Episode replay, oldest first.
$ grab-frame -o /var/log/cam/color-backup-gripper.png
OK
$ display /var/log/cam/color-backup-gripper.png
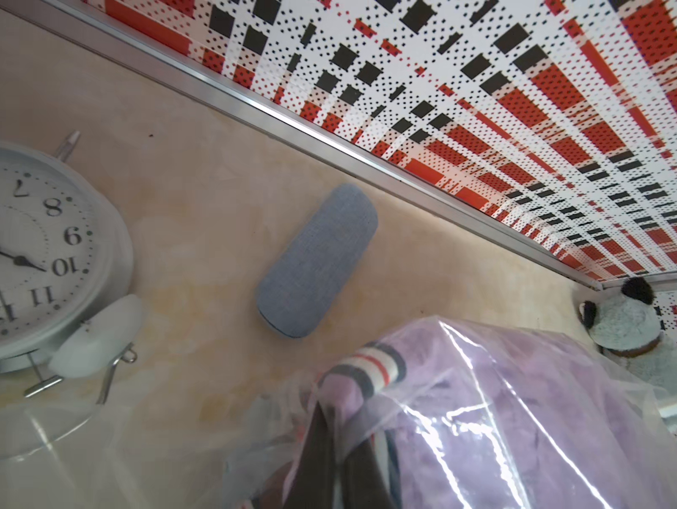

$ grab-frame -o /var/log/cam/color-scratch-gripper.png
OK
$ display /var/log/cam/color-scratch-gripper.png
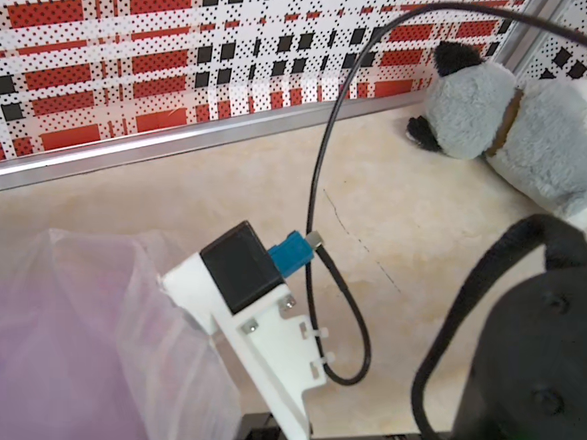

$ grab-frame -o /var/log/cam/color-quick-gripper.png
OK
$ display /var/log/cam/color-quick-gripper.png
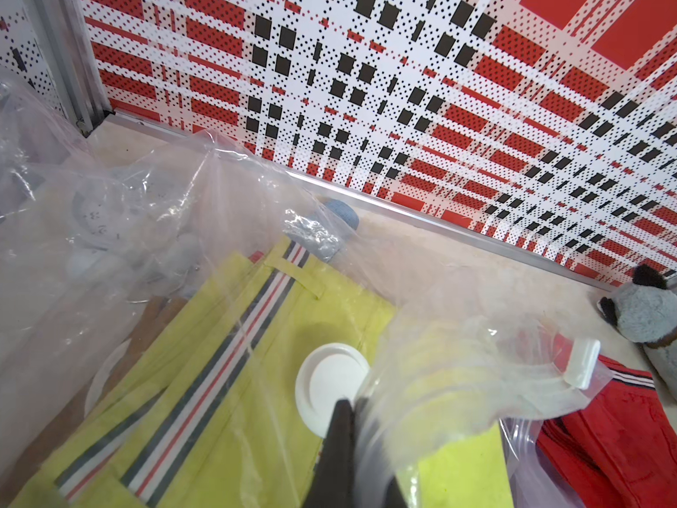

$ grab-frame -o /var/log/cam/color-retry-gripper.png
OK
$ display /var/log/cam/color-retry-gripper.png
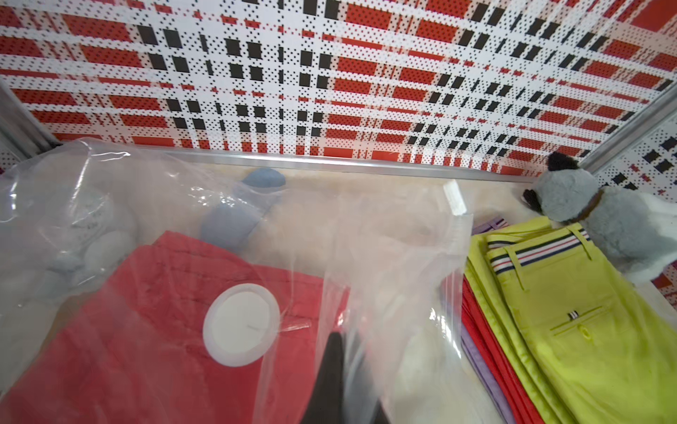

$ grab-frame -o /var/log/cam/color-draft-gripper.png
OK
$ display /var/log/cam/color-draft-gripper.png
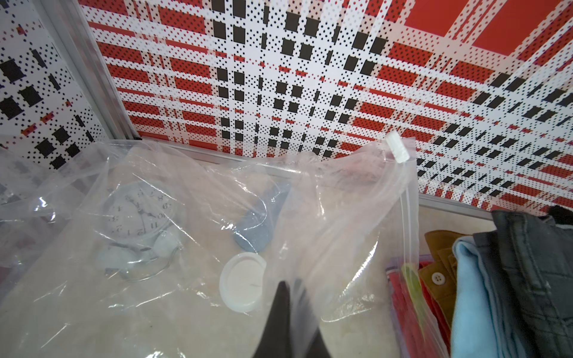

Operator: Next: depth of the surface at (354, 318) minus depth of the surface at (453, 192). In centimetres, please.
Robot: -24.4 centimetres
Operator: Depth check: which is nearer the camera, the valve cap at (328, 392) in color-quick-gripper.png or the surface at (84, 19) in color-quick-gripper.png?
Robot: The valve cap at (328, 392) in color-quick-gripper.png
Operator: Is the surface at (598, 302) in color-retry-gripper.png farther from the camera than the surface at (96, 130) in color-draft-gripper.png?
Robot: No
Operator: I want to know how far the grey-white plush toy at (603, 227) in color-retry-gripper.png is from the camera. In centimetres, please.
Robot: 45.3 centimetres
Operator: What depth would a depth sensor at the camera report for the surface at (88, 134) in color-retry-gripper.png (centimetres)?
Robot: 41.8 centimetres
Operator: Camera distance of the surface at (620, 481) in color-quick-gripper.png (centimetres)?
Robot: 29.2 centimetres
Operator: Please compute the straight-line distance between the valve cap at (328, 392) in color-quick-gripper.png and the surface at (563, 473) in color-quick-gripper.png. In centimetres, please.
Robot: 32.2 centimetres
